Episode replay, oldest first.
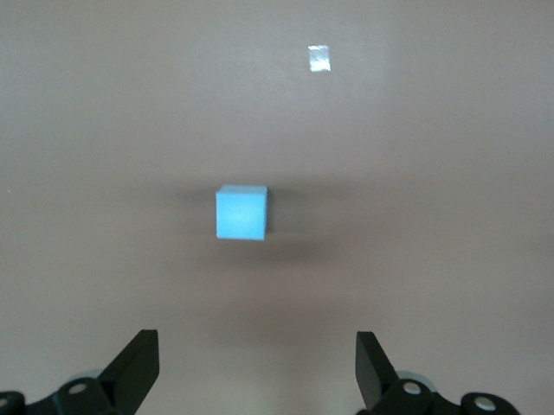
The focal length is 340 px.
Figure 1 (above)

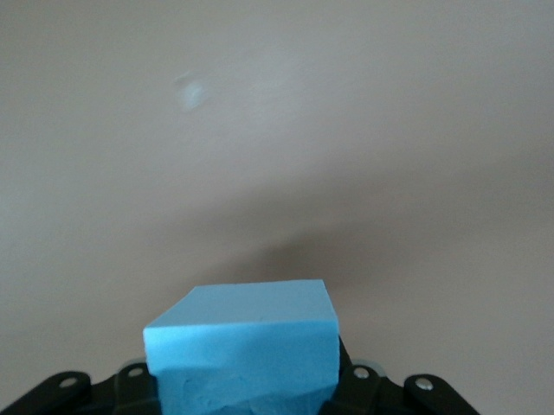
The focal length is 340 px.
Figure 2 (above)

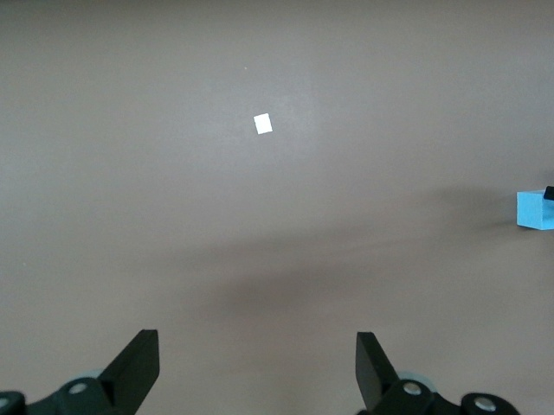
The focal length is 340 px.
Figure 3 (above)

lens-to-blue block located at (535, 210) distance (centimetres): 54.6
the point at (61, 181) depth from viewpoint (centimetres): 54.9
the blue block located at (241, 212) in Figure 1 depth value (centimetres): 42.2
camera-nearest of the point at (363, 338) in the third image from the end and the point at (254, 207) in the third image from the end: point at (363, 338) in the third image from the end
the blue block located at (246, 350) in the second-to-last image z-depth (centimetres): 10.6
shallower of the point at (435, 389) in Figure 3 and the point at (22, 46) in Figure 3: point at (22, 46) in Figure 3
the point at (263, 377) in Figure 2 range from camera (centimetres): 10.6
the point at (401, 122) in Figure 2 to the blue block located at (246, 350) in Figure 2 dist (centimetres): 24.8
